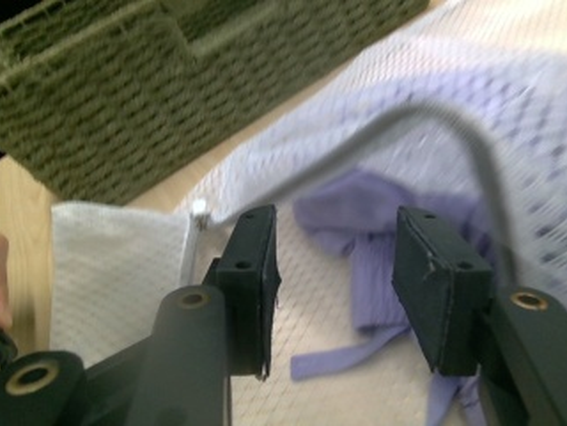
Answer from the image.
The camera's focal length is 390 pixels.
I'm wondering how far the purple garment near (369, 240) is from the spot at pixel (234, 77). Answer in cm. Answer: 18.9 cm.
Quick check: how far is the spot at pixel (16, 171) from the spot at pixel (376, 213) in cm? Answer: 45.5 cm.
